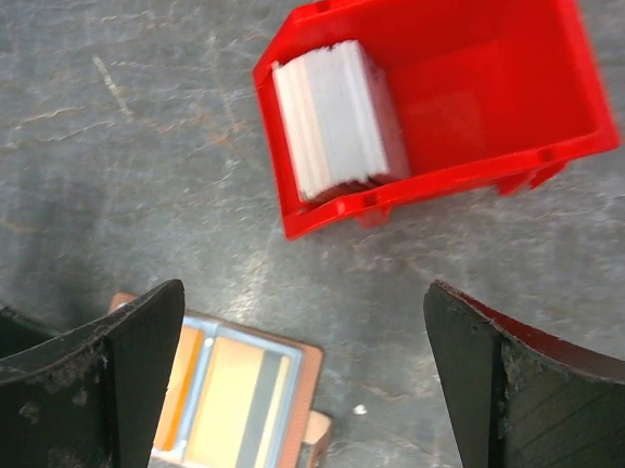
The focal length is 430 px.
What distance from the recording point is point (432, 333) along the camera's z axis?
0.142 m

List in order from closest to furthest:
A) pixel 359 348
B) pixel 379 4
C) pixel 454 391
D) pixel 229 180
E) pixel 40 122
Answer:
pixel 454 391, pixel 379 4, pixel 359 348, pixel 229 180, pixel 40 122

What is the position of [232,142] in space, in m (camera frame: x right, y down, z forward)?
(-0.060, -0.068, 0.318)

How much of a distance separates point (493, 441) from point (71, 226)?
333 mm

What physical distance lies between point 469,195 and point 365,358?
13.0cm

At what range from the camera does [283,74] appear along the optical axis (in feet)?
0.836

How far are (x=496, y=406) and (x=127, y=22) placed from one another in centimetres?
38.0

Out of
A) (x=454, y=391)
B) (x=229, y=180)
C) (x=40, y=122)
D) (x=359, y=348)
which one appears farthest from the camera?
(x=40, y=122)

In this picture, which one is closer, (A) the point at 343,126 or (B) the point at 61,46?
(A) the point at 343,126

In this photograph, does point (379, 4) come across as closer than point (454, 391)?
No

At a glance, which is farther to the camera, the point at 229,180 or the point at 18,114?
the point at 18,114

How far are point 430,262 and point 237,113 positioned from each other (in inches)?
7.01

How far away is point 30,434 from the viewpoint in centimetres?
6.6

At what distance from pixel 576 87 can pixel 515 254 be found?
10.8 cm

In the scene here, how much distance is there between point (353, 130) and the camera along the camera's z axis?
0.244 meters

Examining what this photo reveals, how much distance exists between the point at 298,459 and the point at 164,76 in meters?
0.301

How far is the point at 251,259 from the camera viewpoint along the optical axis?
0.304m

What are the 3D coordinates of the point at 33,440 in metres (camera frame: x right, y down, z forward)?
(-0.045, 0.033, 0.067)

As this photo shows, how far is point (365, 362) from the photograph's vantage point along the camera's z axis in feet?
0.931

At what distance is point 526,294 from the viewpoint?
274mm

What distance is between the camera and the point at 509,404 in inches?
3.49

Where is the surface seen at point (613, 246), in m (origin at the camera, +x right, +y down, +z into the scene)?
(0.191, 0.008, 0.269)

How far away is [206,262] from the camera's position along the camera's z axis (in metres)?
0.309
